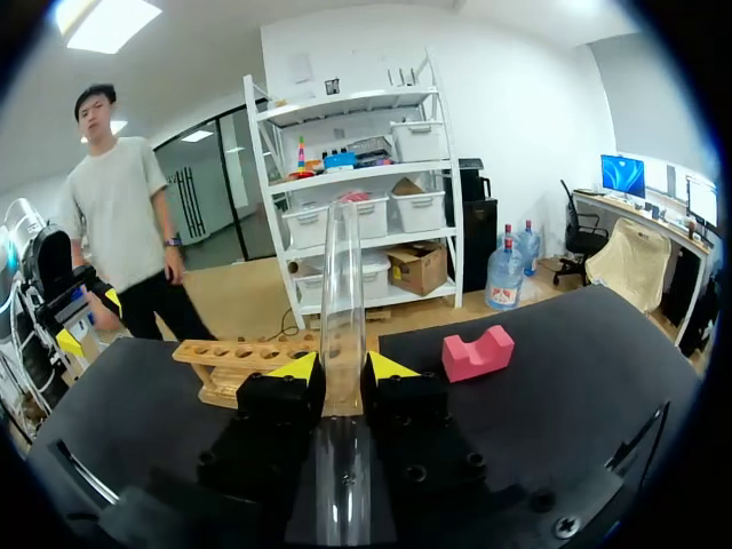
Measured point to point, pixel [305, 66] and the pink notched block near [477, 353] are 213 cm apart.
Between pixel [200, 426] and pixel [463, 286], the object deeper in the scene is pixel [463, 286].
Straight-line distance, pixel [200, 426] to pixel [381, 190]: 175 cm.
The segment joining pixel [329, 196] and pixel [192, 94] has a length of 277 cm.
